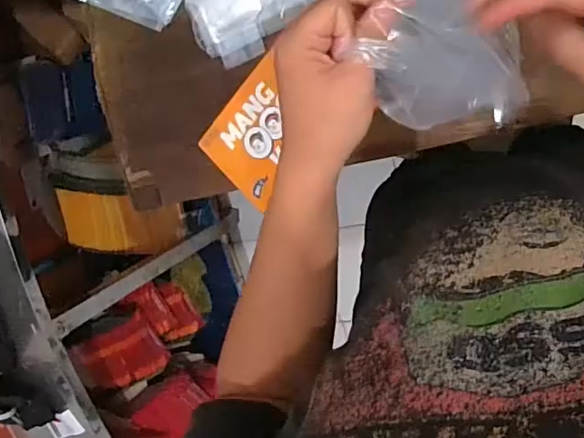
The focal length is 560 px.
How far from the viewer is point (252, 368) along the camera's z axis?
1.431 ft

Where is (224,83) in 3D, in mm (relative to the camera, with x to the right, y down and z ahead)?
(-99, -182, 767)

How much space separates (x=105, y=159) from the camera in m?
1.45

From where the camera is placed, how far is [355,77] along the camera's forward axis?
13.44 inches

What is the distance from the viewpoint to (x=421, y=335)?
0.29m

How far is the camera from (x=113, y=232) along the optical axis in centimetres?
156.1

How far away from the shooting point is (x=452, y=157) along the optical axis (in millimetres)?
720

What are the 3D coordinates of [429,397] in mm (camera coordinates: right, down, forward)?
(57, 83, 244)

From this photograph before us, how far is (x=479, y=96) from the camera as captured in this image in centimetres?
38.9

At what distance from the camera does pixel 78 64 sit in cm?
153.9

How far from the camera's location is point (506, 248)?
0.32 m

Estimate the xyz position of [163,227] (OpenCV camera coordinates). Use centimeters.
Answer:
(-36.9, 3.4, 157.2)
